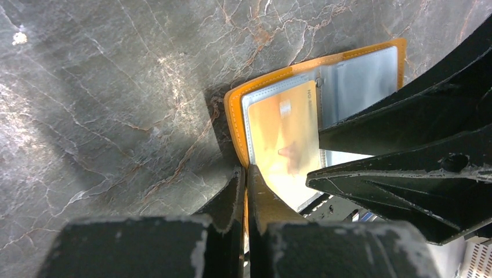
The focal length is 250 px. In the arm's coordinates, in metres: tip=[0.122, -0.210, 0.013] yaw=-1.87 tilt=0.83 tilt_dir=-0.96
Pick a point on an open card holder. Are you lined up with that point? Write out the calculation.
Open card holder: pixel (353, 81)
Going straight down, the gripper lands at: (239, 166)
Error right in the picture ≈ 0.090 m
Error up in the picture ≈ 0.050 m
Picture right, in the arm's axes = (cos(yaw), sin(yaw)) = (cos(-1.87), sin(-1.87)) = (-0.295, -0.956)
Picture up, in the arm's axes = (-sin(yaw), cos(yaw)) = (0.956, -0.295)
Move = error right × picture right + error up × picture up = 0.090 × (-0.295, -0.956) + 0.050 × (0.956, -0.295) = (0.021, -0.101) m
New position = tip + move = (0.122, -0.210) + (0.021, -0.101) = (0.143, -0.311) m
Length of the move = √(0.021² + (-0.101)²) = 0.103 m
Lined up (within 0.02 m)? 0.103 ≥ 0.02, so no
